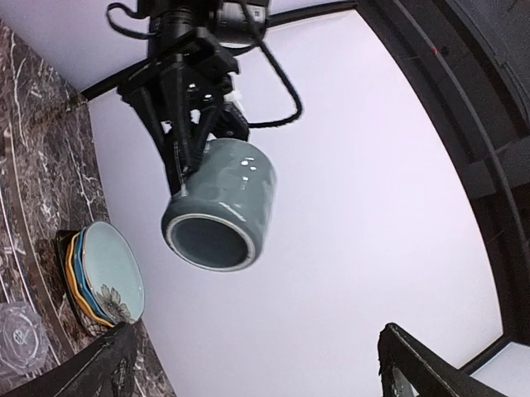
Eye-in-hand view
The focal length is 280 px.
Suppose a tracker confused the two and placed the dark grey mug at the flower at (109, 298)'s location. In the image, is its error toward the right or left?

Left.

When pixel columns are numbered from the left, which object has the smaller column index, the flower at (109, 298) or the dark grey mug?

The flower.

